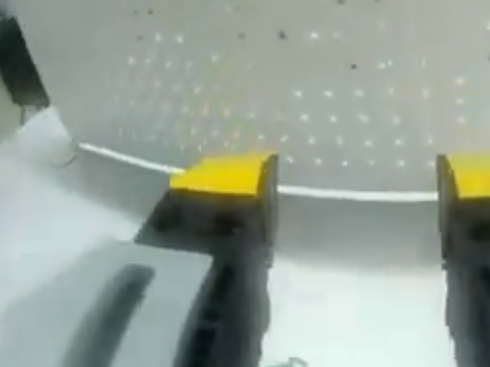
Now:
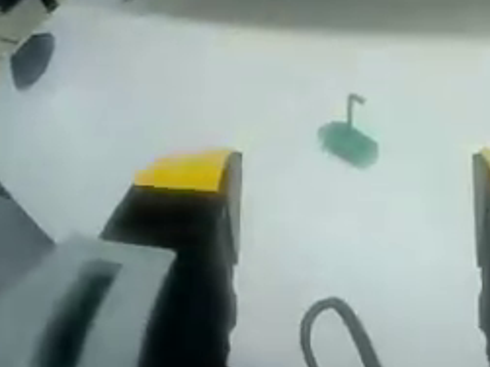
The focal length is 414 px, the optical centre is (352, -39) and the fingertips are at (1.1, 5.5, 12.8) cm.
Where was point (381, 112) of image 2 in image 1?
[330, 358]
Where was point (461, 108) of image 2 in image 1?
[419, 351]
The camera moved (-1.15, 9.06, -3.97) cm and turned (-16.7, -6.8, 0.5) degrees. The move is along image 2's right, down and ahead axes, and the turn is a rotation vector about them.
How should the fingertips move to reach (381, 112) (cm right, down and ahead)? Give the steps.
In image 1: (330, 358)
Lens distortion: too large to triangulate
Depth ≈ 29.8 cm
Right of the camera ≈ 2.2 cm
Down from the camera ≈ 11.4 cm
From the fingertips = (right, down, depth) - fingertips = (2.2, 11.4, 29.8) - (1.1, 5.5, 12.8) = (1.1, 5.9, 17.0) cm
Would closing now pinch that exact spot? no
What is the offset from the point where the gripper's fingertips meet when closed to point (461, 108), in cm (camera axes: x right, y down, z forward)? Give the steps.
In image 1: (419, 351)
Lens distortion: too large to triangulate
Depth ≈ 28.3 cm
Right of the camera ≈ 8.0 cm
Down from the camera ≈ 10.8 cm
From the fingertips = (right, down, depth) - fingertips = (8.0, 10.8, 28.3) - (1.1, 5.5, 12.8) = (6.9, 5.3, 15.5) cm
Would closing now pinch that exact spot? no
